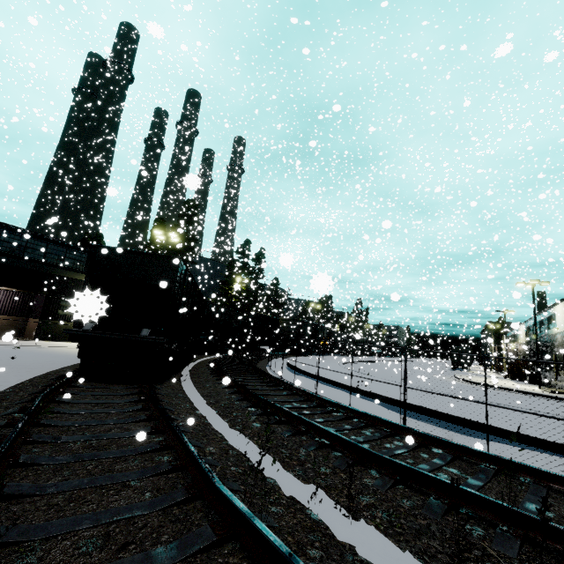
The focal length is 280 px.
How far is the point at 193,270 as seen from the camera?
4378 centimetres

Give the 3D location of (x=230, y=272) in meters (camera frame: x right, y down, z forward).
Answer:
(-7.91, -1.42, 43.25)

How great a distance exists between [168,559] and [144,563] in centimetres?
18

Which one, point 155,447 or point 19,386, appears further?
point 19,386

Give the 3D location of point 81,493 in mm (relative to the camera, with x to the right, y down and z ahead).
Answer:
(-2179, 2303, 3064)

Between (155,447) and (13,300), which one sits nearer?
(155,447)

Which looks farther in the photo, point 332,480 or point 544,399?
point 544,399

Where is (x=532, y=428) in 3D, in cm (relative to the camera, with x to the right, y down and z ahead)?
(750, 439, 844)

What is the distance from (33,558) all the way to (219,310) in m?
24.3

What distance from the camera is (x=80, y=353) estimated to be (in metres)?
8.98

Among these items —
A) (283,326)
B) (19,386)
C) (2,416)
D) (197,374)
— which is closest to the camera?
(2,416)

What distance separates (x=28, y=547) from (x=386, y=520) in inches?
137

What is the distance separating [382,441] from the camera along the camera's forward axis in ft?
19.5

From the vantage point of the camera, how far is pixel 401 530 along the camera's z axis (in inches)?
123

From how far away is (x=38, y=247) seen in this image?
21000mm

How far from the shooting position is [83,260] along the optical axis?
2350 centimetres

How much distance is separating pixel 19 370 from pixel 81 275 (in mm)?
15891

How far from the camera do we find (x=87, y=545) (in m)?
2.37

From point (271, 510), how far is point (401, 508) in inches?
64.5

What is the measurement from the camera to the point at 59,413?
546 cm

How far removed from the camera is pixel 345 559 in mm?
2613

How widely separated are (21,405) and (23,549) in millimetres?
4634

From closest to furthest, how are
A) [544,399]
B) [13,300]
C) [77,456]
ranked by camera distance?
[77,456], [544,399], [13,300]
